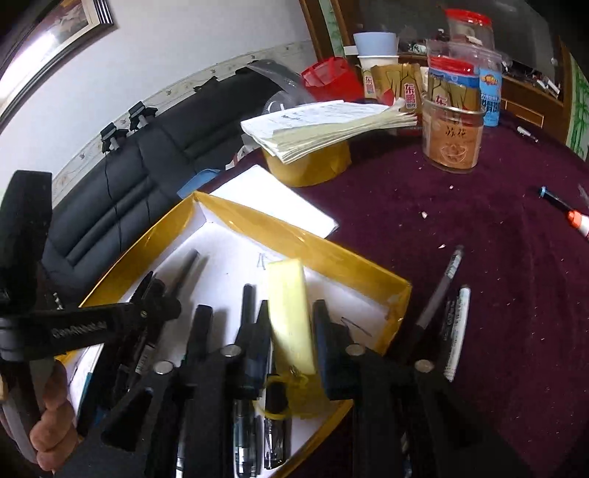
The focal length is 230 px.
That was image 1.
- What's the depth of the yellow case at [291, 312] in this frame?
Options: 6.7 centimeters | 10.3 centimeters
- 10.3 centimeters
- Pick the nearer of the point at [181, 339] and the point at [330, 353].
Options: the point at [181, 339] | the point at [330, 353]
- the point at [330, 353]
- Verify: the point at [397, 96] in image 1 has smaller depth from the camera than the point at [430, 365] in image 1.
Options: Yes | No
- No
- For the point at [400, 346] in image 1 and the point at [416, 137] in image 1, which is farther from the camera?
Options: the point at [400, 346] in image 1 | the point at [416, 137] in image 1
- the point at [416, 137] in image 1
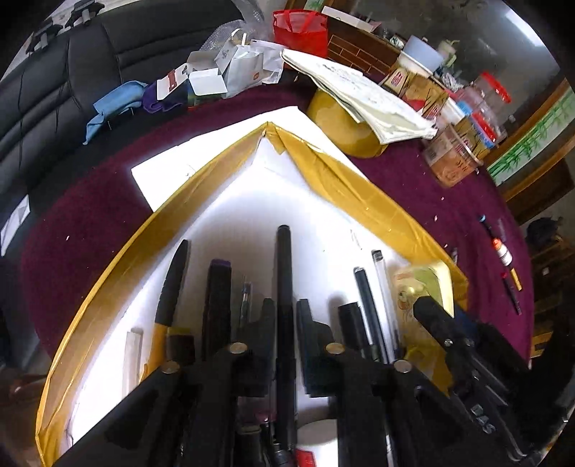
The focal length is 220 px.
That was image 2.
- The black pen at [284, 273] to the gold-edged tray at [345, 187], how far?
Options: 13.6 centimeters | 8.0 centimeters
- 8.0 centimeters
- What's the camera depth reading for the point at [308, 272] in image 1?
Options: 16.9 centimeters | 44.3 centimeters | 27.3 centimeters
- 16.9 centimeters
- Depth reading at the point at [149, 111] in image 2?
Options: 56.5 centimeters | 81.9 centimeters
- 56.5 centimeters
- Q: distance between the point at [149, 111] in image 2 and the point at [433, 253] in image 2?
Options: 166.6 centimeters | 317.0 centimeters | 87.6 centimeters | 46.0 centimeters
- 87.6 centimeters
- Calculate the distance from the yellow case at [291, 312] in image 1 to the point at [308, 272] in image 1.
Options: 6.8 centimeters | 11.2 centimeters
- 6.8 centimeters
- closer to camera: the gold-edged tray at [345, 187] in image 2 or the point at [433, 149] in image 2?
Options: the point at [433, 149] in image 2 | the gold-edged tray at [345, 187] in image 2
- the gold-edged tray at [345, 187] in image 2
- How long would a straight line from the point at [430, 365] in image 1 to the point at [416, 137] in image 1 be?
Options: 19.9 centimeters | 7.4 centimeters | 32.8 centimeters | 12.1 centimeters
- 32.8 centimeters
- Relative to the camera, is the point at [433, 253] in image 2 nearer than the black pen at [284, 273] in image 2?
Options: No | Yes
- No
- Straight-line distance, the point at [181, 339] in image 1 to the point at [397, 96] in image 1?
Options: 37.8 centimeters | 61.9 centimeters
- 37.8 centimeters
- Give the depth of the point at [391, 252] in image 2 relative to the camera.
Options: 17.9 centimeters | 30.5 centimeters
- 17.9 centimeters
